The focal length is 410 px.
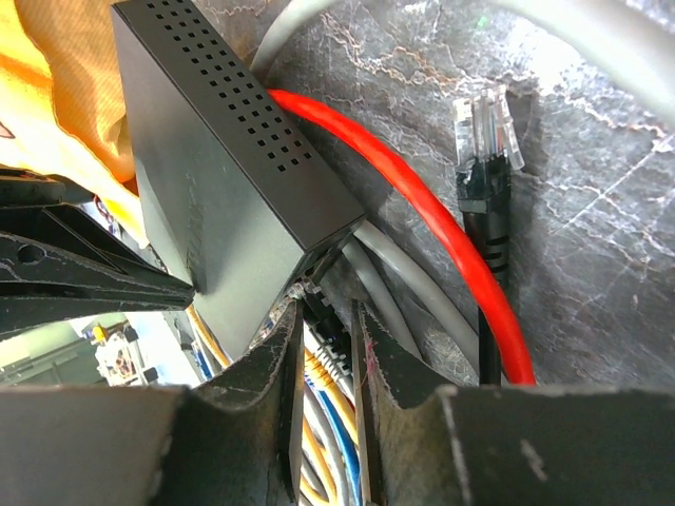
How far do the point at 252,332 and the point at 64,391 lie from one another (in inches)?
5.79

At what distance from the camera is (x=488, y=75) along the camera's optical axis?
0.292 ft

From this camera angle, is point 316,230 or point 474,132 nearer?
point 474,132

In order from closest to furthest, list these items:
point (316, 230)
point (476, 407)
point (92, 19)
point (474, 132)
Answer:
1. point (476, 407)
2. point (474, 132)
3. point (316, 230)
4. point (92, 19)

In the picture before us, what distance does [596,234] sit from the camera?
0.272ft

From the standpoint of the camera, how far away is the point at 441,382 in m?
0.077

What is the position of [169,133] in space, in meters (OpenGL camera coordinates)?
(-0.058, 0.042, -0.142)

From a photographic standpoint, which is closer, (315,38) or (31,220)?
(315,38)

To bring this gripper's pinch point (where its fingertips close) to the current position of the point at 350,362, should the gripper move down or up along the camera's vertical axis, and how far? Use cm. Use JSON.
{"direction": "down", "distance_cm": 2.1}

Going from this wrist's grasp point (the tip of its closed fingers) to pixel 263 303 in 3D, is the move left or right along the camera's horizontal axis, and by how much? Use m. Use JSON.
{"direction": "left", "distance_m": 0.024}

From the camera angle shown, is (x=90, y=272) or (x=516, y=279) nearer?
(x=516, y=279)

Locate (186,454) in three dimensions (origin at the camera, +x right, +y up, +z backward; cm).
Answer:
(-1.3, -1.7, -3.5)

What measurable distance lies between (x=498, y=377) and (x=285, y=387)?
0.057 m

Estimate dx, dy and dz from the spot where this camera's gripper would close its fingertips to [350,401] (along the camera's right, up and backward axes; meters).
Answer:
(0.008, -0.043, -0.029)

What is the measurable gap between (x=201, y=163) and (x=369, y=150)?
0.188 feet

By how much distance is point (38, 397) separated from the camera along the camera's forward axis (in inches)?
1.33

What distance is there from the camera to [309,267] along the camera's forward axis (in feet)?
0.427

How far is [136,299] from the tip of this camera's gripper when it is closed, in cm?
10.8

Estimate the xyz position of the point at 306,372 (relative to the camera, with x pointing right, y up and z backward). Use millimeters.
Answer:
(-12, -49, -172)

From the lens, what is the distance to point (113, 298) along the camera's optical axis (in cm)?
19.2

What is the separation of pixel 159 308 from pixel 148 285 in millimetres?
15

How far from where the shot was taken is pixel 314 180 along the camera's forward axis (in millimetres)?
119

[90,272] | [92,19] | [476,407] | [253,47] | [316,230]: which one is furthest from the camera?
[92,19]

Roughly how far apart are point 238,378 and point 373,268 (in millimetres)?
75

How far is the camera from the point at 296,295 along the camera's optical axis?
14.7 centimetres

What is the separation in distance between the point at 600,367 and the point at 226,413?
87 millimetres

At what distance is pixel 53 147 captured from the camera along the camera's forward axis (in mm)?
276
